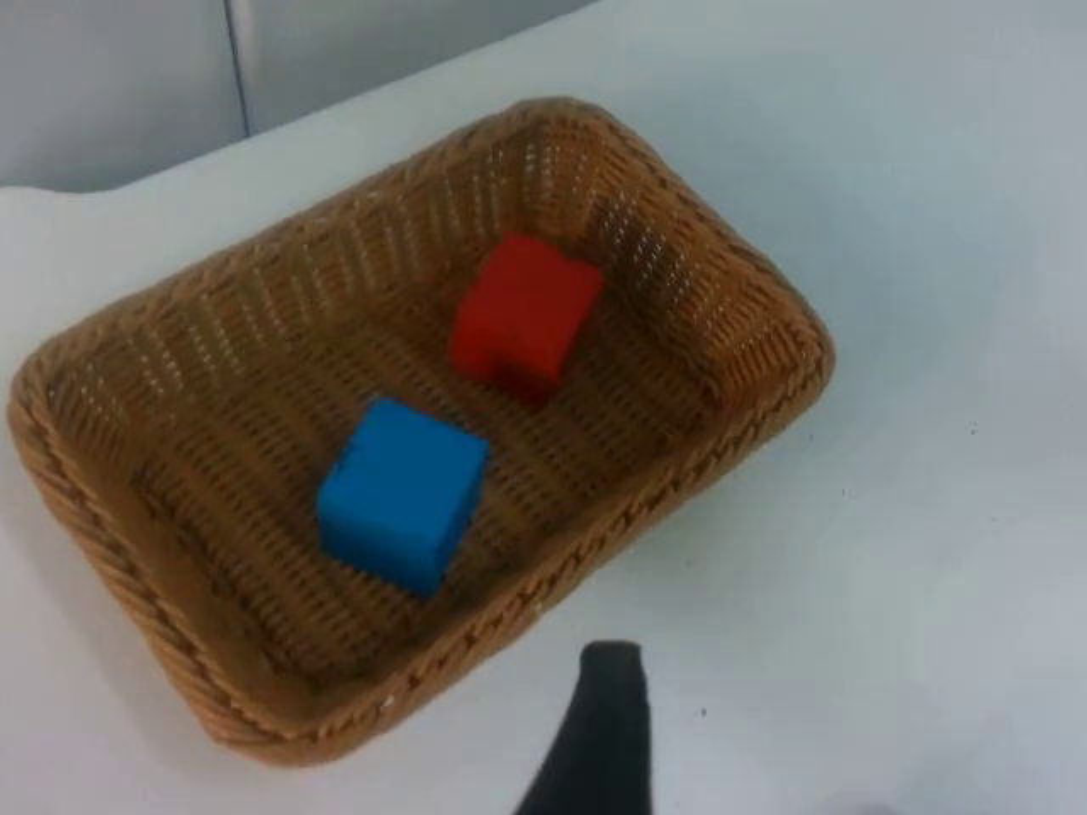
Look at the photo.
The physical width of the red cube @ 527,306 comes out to 4.8 centimetres.
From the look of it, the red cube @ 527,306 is 43.3 centimetres from the camera.
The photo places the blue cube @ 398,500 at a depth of 38.0 centimetres.
